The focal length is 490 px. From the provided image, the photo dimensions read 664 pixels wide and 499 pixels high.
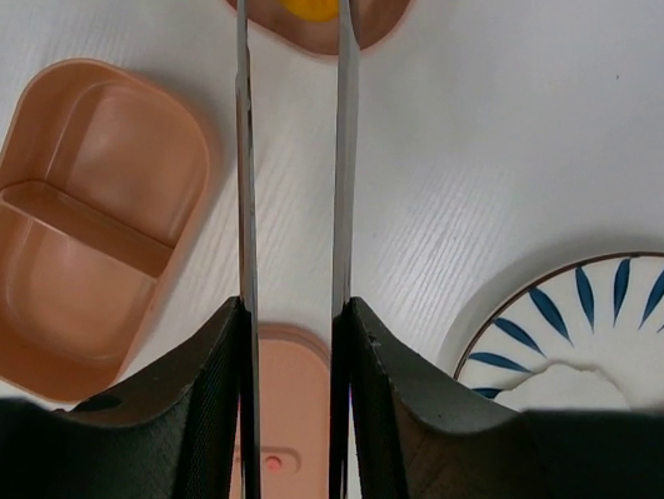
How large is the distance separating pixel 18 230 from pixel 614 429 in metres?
0.321

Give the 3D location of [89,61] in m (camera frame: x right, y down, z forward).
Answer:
(-0.116, -0.090, 0.225)

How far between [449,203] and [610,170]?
9.2 centimetres

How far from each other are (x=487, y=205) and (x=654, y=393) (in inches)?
6.31

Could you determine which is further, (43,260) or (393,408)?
(43,260)

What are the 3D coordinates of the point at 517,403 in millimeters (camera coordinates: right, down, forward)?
(113, 94, 307)

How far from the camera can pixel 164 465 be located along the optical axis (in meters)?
0.048

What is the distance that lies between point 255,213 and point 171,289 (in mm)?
72

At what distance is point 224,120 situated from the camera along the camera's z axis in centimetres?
27.1

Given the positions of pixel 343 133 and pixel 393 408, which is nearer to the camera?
pixel 393 408

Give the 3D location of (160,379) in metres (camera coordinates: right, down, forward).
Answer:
(-0.029, 0.022, 0.083)

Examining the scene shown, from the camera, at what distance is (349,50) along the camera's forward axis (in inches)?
10.17

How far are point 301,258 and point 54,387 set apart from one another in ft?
0.548

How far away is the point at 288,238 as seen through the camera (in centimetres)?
29.1

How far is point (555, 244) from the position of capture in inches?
11.54

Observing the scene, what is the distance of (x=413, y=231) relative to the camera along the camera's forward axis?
0.290m

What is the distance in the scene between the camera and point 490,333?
304mm

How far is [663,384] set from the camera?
31.1 centimetres

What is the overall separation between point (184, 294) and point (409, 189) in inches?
5.91

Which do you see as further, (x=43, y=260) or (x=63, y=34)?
(x=43, y=260)

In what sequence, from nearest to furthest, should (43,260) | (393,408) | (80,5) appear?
1. (393,408)
2. (80,5)
3. (43,260)

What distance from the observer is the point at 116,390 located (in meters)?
0.077

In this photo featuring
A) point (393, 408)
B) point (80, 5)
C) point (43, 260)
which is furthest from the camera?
point (43, 260)
